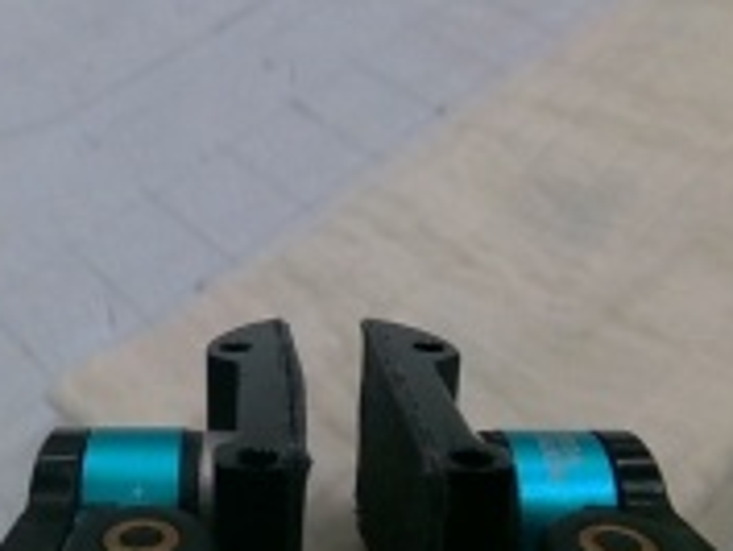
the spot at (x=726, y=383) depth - 0.145 metres.
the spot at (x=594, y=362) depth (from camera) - 0.148 metres.
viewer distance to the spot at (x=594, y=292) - 0.163 metres.
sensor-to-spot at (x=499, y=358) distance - 0.148 metres.
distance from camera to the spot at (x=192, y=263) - 0.166 metres.
